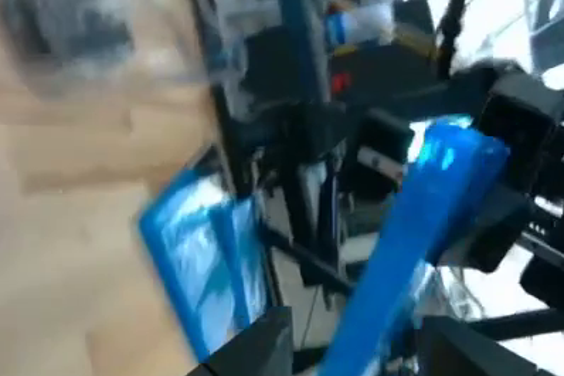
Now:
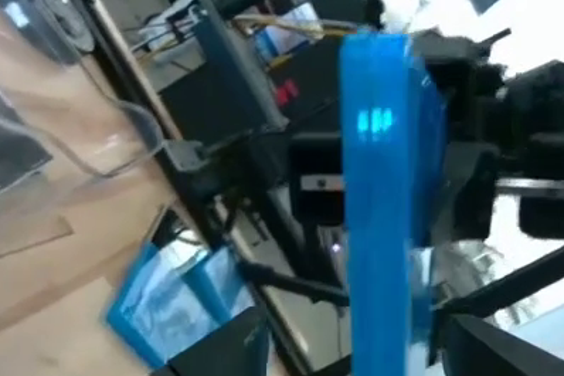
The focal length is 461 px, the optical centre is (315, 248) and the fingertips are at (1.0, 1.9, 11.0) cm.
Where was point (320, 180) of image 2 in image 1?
[375, 159]
